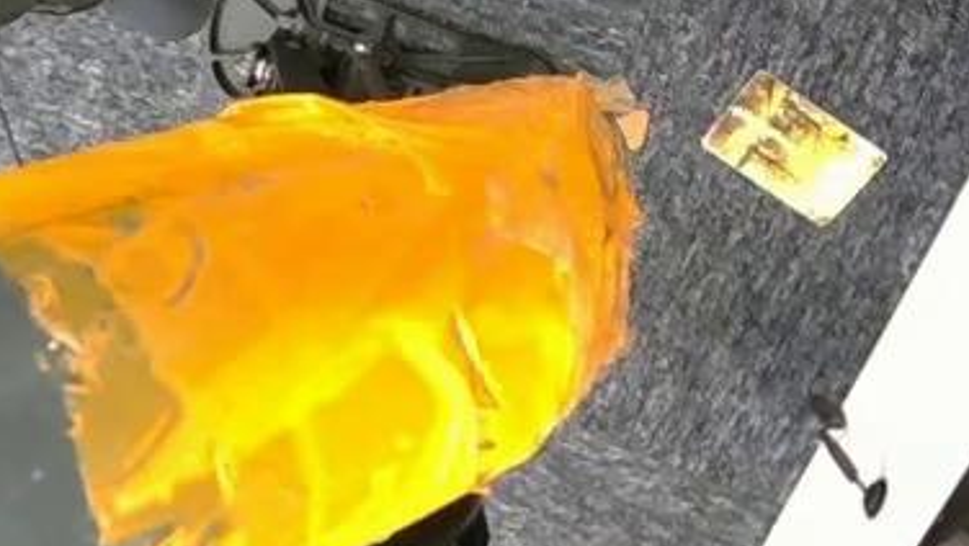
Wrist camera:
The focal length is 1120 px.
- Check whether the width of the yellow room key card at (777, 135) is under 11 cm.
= yes
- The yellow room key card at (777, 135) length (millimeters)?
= 86
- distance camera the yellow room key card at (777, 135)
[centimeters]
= 63
